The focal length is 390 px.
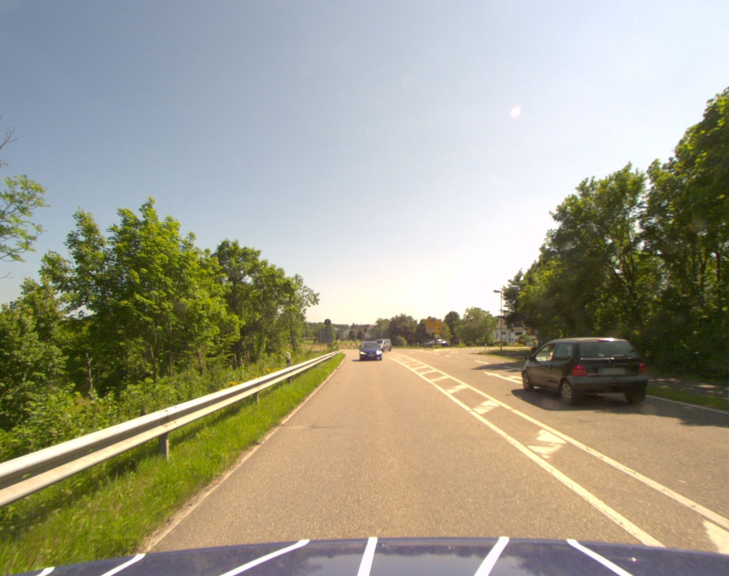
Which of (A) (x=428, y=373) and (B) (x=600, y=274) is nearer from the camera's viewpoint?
(A) (x=428, y=373)

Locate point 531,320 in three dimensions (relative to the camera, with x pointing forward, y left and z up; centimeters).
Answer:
(4577, -2004, -400)

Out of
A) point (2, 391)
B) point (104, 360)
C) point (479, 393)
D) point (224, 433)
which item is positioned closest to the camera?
point (224, 433)

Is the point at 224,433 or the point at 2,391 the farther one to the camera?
the point at 2,391

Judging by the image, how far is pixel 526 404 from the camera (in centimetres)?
869

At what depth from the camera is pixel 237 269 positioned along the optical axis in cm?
2688

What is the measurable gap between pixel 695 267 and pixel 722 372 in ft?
19.2

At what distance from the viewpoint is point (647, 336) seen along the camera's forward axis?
2006 cm

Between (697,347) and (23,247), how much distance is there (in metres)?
23.0

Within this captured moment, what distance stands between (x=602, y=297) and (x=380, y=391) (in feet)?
56.3

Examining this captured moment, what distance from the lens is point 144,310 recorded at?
55.4 ft

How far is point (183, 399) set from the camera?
12048 mm

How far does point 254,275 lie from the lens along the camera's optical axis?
3058cm

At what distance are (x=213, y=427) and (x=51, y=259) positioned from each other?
1277cm

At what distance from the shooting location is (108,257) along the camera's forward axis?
16655mm

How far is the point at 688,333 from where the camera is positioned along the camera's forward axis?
16784 millimetres

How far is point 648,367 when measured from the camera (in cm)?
645

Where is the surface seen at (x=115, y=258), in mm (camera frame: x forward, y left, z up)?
(19291, 11884, 1289)

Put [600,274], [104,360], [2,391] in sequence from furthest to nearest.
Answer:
[600,274], [104,360], [2,391]

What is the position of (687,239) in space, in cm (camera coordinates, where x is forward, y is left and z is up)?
(2006, -1663, 238)

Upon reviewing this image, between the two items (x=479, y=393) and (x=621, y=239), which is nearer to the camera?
(x=479, y=393)

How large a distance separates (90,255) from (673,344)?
26.0m

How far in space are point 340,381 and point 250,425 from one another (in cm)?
898
